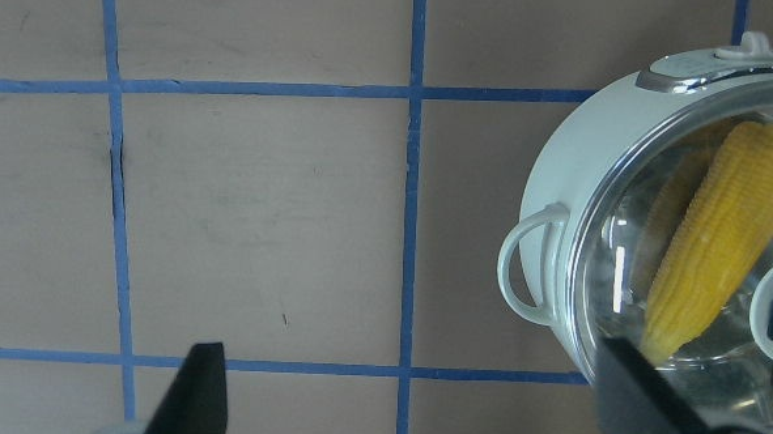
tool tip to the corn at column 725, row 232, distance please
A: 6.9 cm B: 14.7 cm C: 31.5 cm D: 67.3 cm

C

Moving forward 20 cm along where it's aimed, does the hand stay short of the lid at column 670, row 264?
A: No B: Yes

B

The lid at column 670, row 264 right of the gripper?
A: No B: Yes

B

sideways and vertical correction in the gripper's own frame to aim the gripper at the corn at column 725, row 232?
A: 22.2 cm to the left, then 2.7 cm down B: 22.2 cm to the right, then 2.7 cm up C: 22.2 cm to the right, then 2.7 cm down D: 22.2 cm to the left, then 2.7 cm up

C

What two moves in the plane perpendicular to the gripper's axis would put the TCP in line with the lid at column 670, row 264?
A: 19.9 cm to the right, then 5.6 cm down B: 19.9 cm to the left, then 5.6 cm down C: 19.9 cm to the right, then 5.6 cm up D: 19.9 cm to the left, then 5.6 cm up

A

